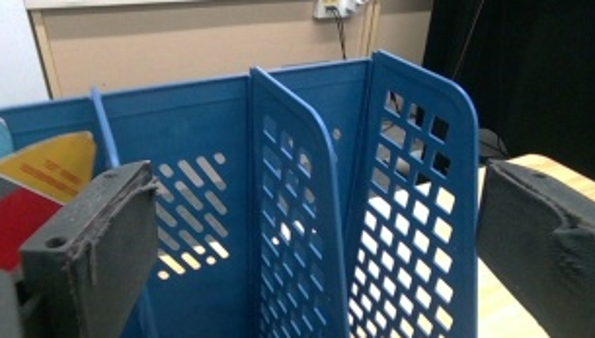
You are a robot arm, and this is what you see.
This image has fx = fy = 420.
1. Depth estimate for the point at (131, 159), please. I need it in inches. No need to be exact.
9 in.
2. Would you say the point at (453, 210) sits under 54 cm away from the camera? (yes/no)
Yes.
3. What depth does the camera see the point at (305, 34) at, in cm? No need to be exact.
158 cm.
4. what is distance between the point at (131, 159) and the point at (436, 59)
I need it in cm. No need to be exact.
152 cm.
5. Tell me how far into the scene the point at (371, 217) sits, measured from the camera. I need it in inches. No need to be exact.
12 in.
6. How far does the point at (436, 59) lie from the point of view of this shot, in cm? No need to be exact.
157 cm.
